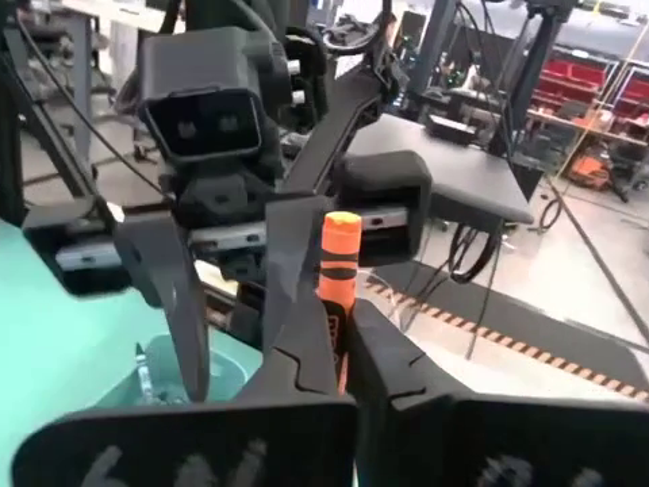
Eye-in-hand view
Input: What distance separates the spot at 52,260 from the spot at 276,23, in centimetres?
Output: about 16.9 cm
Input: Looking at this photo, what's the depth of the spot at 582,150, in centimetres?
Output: about 494.5 cm
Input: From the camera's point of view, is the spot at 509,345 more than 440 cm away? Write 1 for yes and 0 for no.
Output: 0
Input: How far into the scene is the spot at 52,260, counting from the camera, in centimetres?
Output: about 20.8 cm
